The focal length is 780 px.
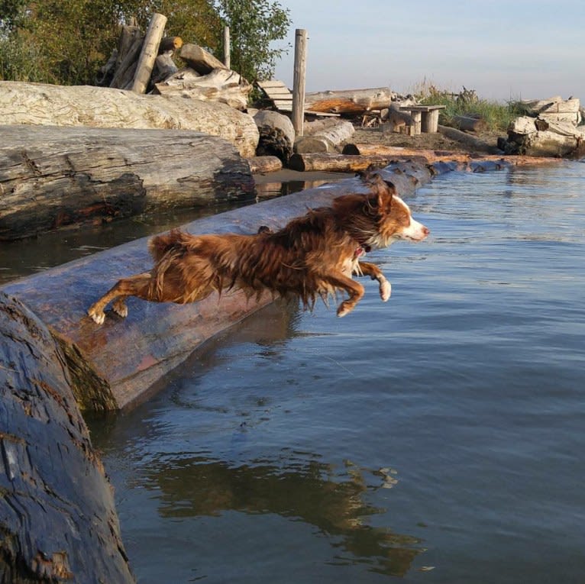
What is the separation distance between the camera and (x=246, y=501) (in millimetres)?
3979

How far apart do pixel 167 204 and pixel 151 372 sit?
8.18 m

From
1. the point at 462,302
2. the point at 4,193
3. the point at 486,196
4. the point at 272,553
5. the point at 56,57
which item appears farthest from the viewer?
the point at 56,57

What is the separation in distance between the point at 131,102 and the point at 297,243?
39.5 feet

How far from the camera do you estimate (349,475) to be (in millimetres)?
4262

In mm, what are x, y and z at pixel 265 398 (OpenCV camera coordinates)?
(-188, 736, 5422)

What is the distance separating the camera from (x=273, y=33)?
32.1 meters

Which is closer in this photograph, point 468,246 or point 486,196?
point 468,246

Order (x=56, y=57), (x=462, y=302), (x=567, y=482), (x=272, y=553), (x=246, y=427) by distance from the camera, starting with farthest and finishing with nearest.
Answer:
(x=56, y=57)
(x=462, y=302)
(x=246, y=427)
(x=567, y=482)
(x=272, y=553)

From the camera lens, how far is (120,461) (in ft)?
14.8

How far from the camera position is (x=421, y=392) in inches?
212

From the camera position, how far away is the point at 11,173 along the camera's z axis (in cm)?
1019

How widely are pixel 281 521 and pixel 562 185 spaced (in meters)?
18.6

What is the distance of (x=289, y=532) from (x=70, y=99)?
1305 centimetres

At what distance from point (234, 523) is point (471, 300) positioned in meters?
4.73

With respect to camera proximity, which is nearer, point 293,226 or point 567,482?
point 567,482

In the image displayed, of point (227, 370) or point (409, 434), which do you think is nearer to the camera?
point (409, 434)

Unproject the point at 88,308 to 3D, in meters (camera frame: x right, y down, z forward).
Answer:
(-1.43, 0.11, 5.50)

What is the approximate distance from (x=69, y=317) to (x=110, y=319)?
318 millimetres

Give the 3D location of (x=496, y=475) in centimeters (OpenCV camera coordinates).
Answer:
(109, 99, 419)

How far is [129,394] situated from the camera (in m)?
5.36

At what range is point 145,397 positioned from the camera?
18.0ft

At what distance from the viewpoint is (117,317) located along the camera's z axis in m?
5.64
